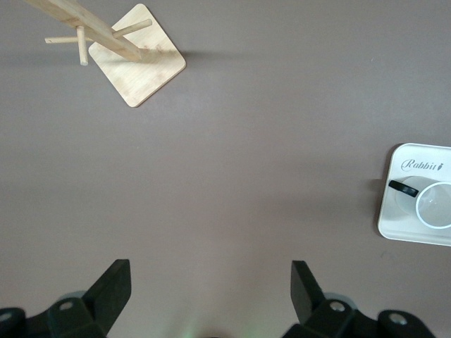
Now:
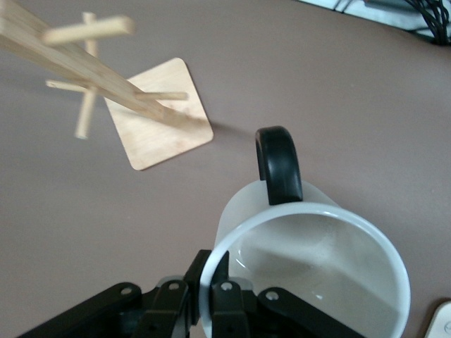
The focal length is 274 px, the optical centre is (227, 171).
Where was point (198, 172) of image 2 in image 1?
[181, 96]
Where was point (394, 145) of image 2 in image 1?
[334, 30]
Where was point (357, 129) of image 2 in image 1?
[300, 25]
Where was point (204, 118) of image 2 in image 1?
[174, 49]
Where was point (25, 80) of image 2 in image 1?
[22, 58]
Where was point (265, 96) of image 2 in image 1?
[218, 18]
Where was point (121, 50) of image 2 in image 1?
[91, 10]
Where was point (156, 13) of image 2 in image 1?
out of view
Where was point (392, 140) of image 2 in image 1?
[331, 26]
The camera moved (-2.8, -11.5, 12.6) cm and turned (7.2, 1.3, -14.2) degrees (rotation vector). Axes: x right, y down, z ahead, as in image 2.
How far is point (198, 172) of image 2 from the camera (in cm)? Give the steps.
Same point in image 1: (181, 96)
Lens distortion: small
Corrected for the turn = (181, 96) rotated by (-7.2, -1.3, 14.2) degrees = (191, 122)
Disparity in y = 122 − 172 = -50 px
Pixels from centre = 122 − 171 = -49 px
Depth = (focal length × move down − pixels from centre × move ahead) / disparity = (274 × (-11.5) − (-49) × 12.6) / (-50) = (-3151 − (-617.4)) / (-50) = -2533.6 / (-50) = 50.7 cm
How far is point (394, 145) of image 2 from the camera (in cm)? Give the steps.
Same point in image 1: (334, 30)
Lens distortion: small
Corrected for the turn = (334, 30) rotated by (-7.2, -1.3, 14.2) degrees = (347, 99)
Disparity in x = 347 − 394 = -47 px
Pixels from centre = 347 − 227 = 120 px
Depth = (focal length × move right − pixels from centre × move ahead) / disparity = (274 × (-2.8) − 120 × 12.6) / (-47) = (-767.2 − 1512) / (-47) = -2279.2 / (-47) = 48.5 cm
